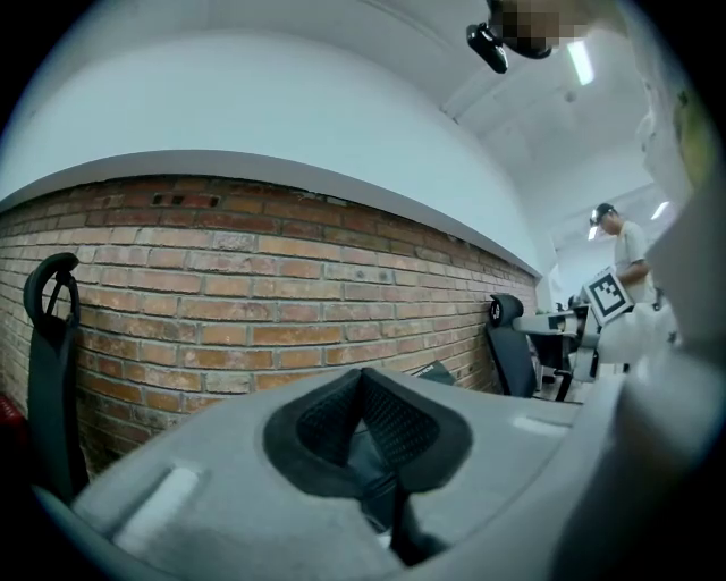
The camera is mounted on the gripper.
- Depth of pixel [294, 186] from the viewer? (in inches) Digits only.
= 16.4
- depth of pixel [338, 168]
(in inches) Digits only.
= 15.0
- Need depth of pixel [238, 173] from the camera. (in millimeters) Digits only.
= 331
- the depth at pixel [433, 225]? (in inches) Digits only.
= 25.4
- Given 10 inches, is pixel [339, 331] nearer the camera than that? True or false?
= false
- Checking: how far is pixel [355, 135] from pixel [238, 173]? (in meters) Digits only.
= 0.359
